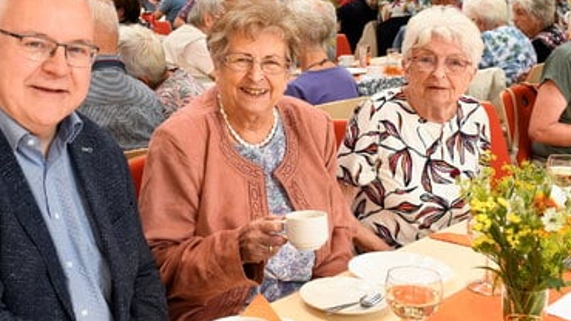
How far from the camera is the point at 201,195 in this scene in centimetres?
222

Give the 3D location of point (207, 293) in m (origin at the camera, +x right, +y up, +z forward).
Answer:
(-0.19, -0.32, 2.08)

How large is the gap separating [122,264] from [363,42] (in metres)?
6.31

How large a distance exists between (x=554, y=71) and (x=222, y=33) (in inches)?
71.9

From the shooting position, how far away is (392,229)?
2715mm

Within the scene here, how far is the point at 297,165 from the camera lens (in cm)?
241

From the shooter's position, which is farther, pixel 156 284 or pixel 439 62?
pixel 439 62

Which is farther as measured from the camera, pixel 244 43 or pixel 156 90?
pixel 156 90

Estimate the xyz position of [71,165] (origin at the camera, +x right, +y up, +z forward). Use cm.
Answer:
(-44, -1, 175)

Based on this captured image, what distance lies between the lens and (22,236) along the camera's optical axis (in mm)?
1518

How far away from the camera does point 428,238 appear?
7.70ft

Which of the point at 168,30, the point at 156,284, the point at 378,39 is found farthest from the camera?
the point at 168,30

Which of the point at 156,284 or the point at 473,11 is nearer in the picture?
the point at 156,284

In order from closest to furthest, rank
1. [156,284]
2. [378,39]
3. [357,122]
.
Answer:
[156,284]
[357,122]
[378,39]

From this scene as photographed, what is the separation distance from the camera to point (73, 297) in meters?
1.64

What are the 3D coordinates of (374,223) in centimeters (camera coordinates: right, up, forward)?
(27, -19, 274)

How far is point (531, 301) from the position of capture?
154 centimetres

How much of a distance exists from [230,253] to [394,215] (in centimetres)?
89

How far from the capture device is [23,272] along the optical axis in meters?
1.52

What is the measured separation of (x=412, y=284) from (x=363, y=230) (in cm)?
110

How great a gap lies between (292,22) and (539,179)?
1.07m

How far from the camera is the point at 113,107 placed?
332 centimetres

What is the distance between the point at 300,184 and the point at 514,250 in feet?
3.10
